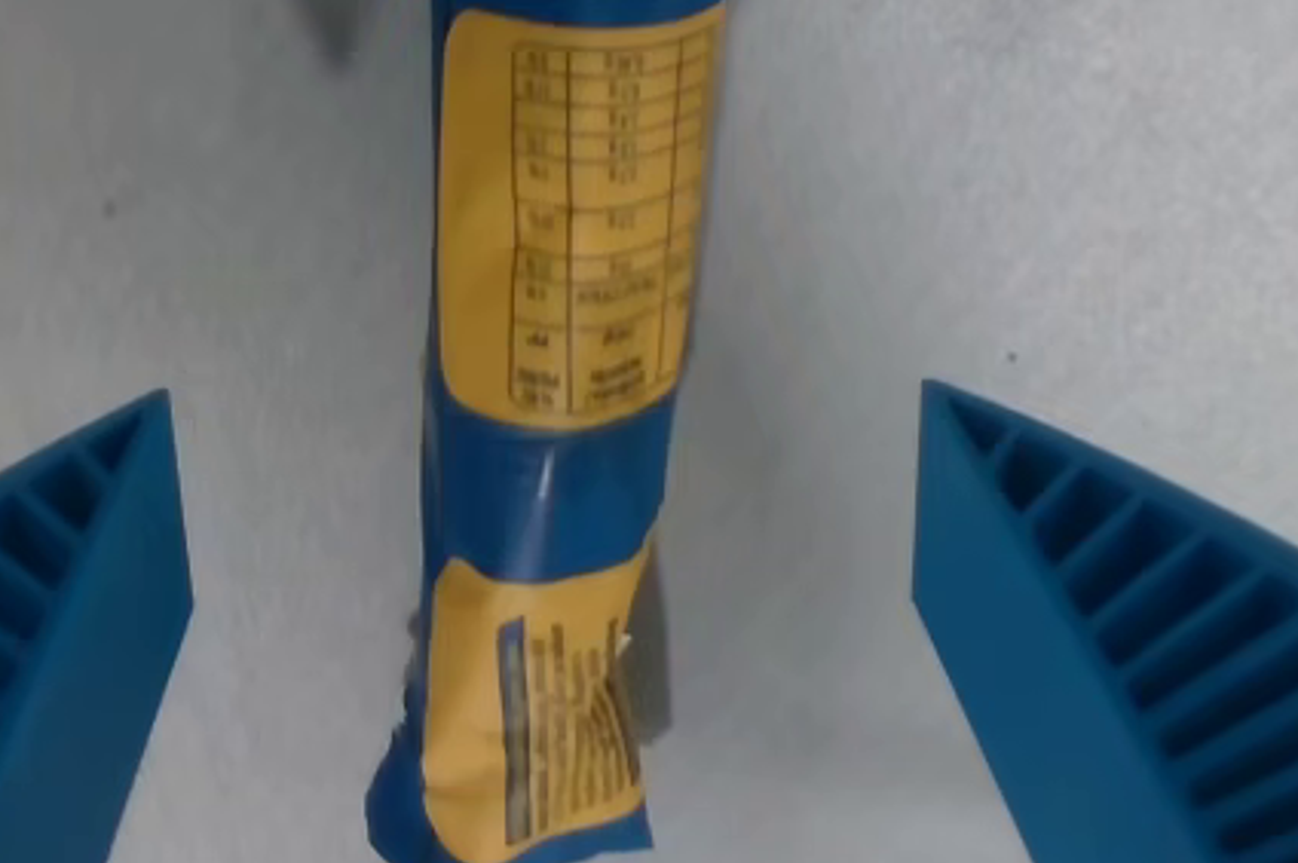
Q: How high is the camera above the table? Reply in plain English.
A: The camera is at 0.235 m.
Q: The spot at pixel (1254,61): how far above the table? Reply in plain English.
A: It's 0.000 m up.
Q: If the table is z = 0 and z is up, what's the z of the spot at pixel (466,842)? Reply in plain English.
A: Its height is 0.030 m.
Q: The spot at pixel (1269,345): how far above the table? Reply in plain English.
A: Its height is 0.000 m.
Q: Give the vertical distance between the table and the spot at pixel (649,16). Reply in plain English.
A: It's 0.037 m up.
